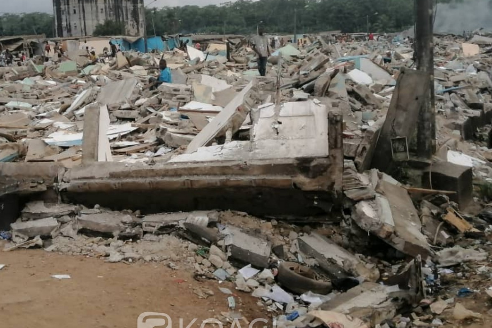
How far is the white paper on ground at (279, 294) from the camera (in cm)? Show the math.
Edge pixels: (270, 287), (293, 302)
Real span ≈ 21.5 cm
Span in pixels = √((293 − 270)² + (302 − 287)²) = 27 px
Focal length ≈ 530 px
Distance from the camera = focal length × real span / span in pixels = 530 × 21.5 / 27 = 422.0 cm
